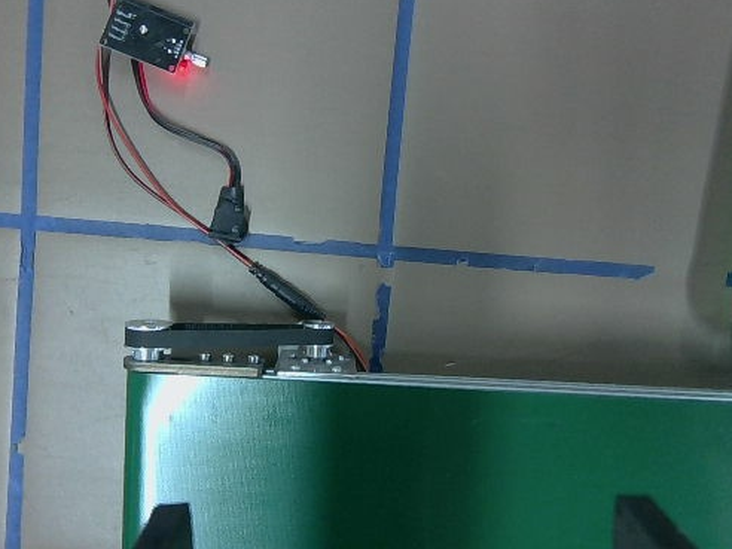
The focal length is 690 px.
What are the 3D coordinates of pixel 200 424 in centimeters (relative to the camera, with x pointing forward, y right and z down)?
(39.8, -9.6, 8.7)

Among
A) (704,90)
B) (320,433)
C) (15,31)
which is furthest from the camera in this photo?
(704,90)

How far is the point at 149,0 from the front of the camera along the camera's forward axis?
44.3cm

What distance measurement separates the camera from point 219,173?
1.497ft

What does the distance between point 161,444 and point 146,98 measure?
8.70 inches

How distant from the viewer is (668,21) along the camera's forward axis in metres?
0.464

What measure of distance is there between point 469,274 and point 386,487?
0.501 ft

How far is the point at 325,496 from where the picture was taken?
16.02 inches

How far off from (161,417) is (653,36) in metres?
0.399

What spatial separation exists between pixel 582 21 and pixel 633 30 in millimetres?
35

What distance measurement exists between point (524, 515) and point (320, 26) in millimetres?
332

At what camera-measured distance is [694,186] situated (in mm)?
477

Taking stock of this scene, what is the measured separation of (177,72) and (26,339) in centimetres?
20.7

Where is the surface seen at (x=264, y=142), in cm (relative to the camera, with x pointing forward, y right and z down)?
(45.6, -6.8, -8.8)

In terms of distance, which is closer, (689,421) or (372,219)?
(689,421)

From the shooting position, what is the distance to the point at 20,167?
1.471 ft

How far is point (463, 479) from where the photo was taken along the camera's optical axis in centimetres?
41.1

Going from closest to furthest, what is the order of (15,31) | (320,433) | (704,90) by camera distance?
(320,433) < (15,31) < (704,90)

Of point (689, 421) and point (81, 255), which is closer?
point (689, 421)

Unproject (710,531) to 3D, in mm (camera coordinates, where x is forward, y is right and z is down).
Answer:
(422, 207, 155)

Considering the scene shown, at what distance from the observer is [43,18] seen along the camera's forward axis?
440mm

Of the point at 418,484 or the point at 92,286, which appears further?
the point at 92,286

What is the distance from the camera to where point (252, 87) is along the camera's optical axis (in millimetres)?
452
